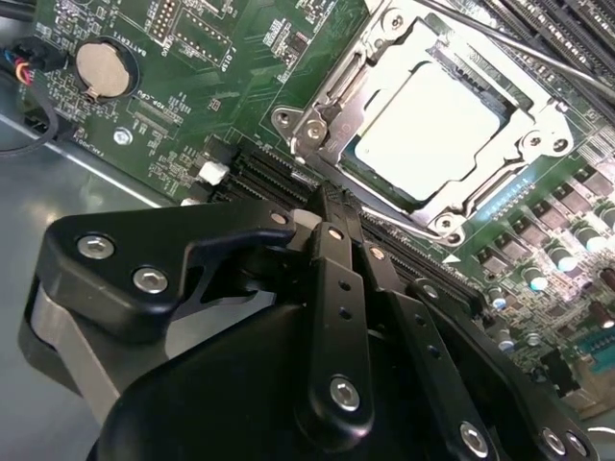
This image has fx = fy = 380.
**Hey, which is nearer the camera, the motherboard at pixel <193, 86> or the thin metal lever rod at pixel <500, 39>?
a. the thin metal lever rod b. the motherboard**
a.

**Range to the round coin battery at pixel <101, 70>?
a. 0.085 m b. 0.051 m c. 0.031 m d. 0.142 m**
d.

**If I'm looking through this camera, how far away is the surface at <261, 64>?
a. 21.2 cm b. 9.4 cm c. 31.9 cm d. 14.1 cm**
d.

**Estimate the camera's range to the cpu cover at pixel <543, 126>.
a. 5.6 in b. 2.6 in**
a.

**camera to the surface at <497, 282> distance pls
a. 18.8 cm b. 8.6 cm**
a.

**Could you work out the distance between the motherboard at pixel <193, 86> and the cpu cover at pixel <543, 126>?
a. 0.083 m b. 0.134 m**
b.

